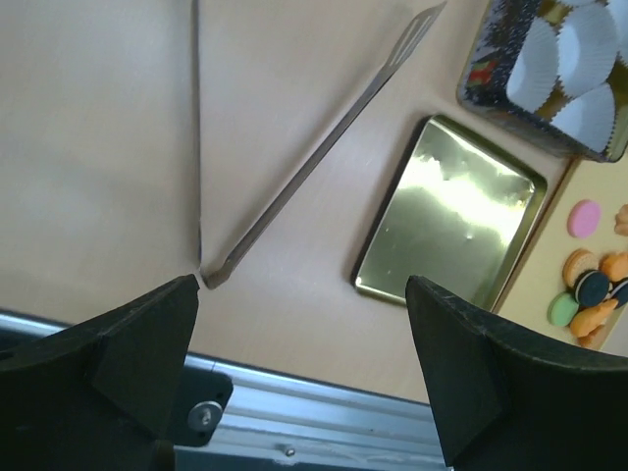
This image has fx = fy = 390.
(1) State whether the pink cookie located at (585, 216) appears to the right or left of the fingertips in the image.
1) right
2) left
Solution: 1)
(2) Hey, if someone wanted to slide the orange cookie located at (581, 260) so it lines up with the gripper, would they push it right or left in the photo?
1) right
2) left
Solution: 2)
